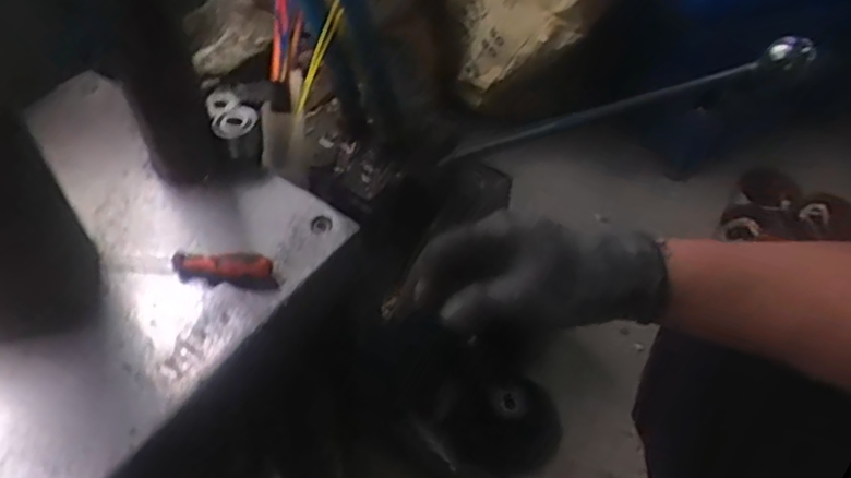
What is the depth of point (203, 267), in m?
0.61
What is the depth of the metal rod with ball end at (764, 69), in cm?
59.2
